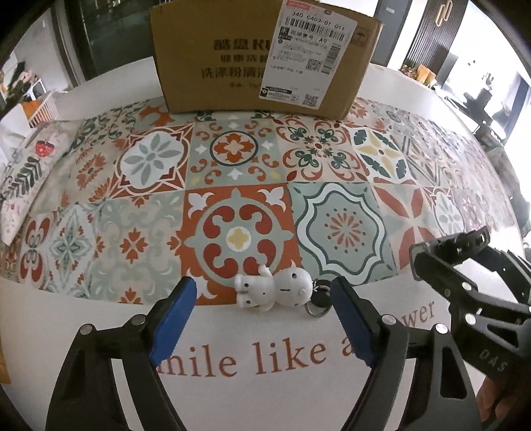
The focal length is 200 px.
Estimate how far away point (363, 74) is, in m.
0.162
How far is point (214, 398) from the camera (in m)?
0.106
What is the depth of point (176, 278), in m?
0.142
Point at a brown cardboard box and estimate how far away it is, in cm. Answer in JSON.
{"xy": [205, 80], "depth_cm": 17.6}
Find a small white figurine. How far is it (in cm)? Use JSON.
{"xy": [290, 286], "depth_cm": 12.2}
